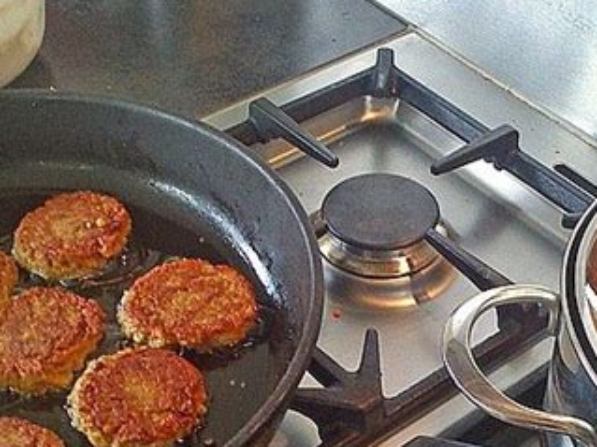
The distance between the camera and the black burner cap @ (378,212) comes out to 111.1cm.
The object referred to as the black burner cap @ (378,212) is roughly 6.5cm long.
